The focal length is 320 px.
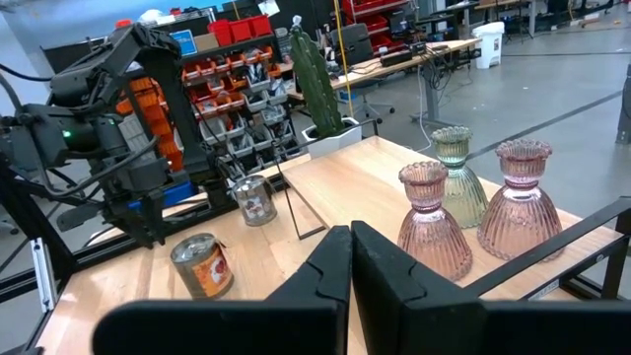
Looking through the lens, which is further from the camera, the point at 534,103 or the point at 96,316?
the point at 534,103

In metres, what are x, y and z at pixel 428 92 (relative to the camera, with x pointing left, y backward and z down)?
(-1.069, -3.094, -0.851)

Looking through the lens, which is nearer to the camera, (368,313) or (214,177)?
(368,313)

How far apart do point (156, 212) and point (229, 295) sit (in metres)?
0.181

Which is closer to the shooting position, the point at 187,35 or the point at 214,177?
the point at 214,177

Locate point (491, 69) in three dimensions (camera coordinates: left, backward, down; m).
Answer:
(-2.439, -4.473, -1.555)

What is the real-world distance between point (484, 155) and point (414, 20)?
198.9 cm

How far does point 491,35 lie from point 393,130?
234.1cm

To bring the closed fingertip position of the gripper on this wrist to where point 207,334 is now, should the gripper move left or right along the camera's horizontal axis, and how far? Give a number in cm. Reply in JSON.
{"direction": "left", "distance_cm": 2.3}

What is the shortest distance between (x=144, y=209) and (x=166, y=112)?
2335 mm

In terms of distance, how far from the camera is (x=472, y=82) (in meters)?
4.180

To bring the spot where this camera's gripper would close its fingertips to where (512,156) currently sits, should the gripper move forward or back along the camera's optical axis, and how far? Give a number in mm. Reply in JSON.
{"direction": "forward", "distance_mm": 152}

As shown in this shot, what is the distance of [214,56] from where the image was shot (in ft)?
7.203

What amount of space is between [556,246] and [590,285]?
212 millimetres

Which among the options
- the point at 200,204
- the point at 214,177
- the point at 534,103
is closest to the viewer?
the point at 214,177

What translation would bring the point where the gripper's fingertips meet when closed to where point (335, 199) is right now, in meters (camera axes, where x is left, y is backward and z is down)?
(-0.014, -0.331, 0.008)

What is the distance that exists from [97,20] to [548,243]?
524.5 centimetres

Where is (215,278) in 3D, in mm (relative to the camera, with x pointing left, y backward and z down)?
(168, -524, 161)

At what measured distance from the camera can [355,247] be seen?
8.7 centimetres

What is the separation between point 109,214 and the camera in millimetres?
447

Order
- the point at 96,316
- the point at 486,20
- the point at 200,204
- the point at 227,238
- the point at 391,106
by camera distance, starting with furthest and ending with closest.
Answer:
the point at 486,20
the point at 391,106
the point at 200,204
the point at 227,238
the point at 96,316

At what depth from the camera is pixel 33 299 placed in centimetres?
67.0

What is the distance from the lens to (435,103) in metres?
3.138

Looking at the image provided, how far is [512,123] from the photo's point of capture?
2.760 meters

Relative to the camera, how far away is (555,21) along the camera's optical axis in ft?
16.922

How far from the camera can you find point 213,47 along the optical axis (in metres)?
2.183

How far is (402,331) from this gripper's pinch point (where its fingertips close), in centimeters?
5.2
